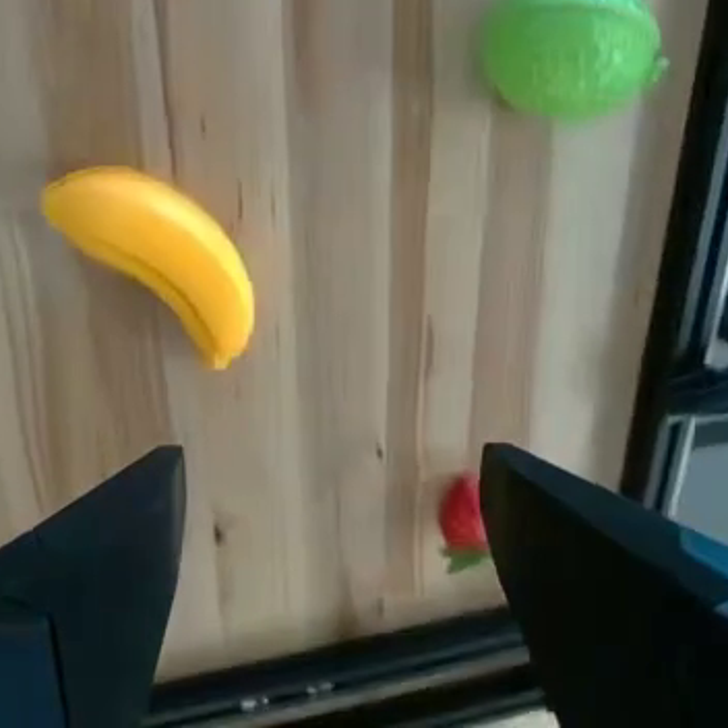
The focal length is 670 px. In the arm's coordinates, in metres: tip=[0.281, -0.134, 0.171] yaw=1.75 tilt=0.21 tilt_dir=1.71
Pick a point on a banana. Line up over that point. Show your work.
Banana: at (156, 257)
Going straight down, the gripper lands at: (211, 261)
Offset right in the image ≈ -0.020 m
Offset up in the image ≈ 0.003 m
Image right, in the arm's axes = (cos(yaw), sin(yaw)) = (cos(1.75), sin(1.75)) = (-0.178, 0.984)
Image up, in the arm's axes = (-sin(yaw), cos(yaw)) = (-0.984, -0.178)
Move = offset right × image right + offset up × image up = -0.020 × (-0.178, 0.984) + 0.003 × (-0.984, -0.178) = (0.001, -0.020) m
Target = tip + move = (0.281, -0.134) + (0.001, -0.020) = (0.282, -0.154) m
Distance to move = √(0.001² + (-0.020)²) = 0.02002 m
Already lined up (within 0.02 m)? 0.02002 ≥ 0.02, so no
